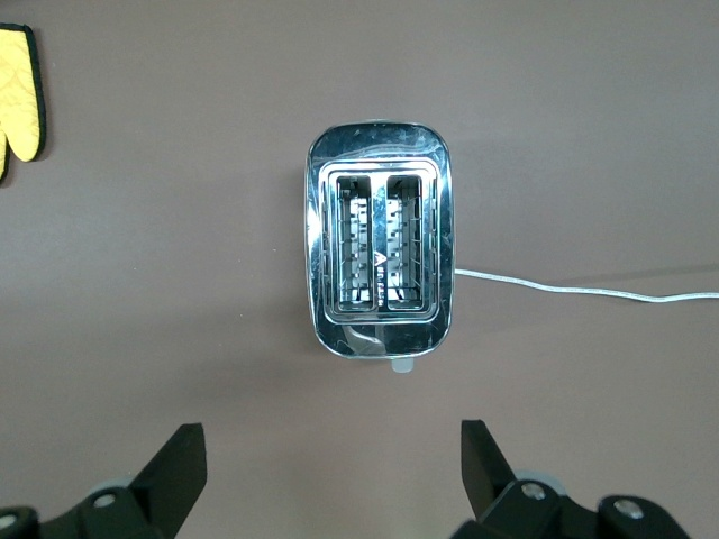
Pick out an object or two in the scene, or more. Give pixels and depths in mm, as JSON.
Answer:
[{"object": "toaster", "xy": [380, 254], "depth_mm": 452}]

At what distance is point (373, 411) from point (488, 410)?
173 millimetres

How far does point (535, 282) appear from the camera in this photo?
636 mm

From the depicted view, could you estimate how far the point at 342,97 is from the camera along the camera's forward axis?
0.612 meters

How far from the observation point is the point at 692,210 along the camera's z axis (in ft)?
2.044

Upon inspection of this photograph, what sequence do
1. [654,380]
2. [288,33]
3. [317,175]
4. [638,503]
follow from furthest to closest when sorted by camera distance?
1. [654,380]
2. [288,33]
3. [317,175]
4. [638,503]

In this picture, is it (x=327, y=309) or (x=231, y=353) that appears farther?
(x=231, y=353)

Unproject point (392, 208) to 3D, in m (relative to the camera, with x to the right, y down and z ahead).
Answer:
(0.034, -0.071, 0.493)

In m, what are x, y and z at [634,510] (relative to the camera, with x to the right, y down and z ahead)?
(0.059, 0.052, 0.094)

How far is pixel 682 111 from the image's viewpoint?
610mm

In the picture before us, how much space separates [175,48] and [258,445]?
23.33 inches

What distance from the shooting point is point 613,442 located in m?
0.658

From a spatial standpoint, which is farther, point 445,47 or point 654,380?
point 654,380

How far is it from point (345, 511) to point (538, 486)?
0.658 m

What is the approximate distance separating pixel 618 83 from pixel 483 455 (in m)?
0.664

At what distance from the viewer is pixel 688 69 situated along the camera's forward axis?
604 millimetres

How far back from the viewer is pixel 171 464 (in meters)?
0.124

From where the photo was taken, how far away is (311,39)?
605 millimetres
